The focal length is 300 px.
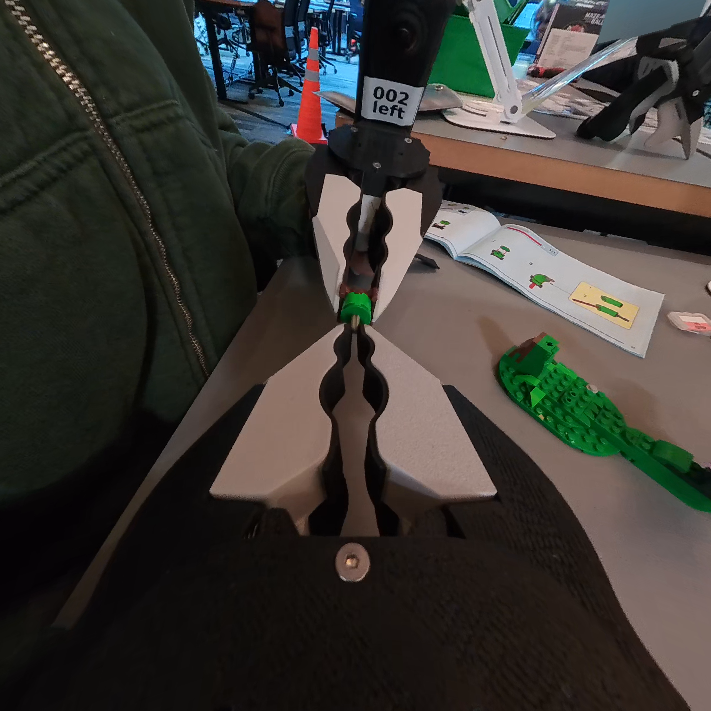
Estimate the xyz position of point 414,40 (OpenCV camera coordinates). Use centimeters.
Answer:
(3.3, -17.5, 16.6)

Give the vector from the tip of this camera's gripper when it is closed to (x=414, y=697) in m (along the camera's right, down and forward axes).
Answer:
(0.008, 0.056, -0.116)

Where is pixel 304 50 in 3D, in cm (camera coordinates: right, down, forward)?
(-65.7, -396.3, 387.6)

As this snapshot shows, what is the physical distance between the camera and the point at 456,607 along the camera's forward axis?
0.045 meters

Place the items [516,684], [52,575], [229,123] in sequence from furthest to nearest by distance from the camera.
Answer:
[229,123]
[52,575]
[516,684]

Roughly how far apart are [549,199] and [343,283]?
16.27 inches

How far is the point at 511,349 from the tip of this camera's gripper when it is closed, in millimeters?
150

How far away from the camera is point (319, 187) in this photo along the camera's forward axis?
0.619 feet

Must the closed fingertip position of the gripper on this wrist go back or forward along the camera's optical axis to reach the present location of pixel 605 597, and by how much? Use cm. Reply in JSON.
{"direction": "back", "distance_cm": 10.4}

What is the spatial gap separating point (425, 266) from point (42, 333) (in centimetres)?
29.9

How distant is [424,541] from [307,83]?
3.246 meters

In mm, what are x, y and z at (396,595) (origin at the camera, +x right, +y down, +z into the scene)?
(6, 37, 46)

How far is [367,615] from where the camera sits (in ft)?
0.145

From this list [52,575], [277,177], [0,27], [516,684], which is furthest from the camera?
[277,177]

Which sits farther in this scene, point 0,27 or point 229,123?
point 229,123

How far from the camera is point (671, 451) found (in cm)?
18.5

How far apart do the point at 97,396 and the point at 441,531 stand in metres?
0.171

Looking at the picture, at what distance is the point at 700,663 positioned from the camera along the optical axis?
5.36 inches

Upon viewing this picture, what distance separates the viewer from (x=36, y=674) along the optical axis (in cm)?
11.4

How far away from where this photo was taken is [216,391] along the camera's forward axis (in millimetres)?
200

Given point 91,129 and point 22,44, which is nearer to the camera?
point 22,44

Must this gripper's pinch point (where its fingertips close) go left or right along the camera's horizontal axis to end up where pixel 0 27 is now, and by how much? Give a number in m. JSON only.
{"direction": "left", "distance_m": 0.124}

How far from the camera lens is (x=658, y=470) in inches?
7.37

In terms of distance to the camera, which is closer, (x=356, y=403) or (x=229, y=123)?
(x=356, y=403)

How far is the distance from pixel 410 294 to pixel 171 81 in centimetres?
22.1

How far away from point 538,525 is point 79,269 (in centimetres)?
18.8

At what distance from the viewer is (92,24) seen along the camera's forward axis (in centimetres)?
13.1
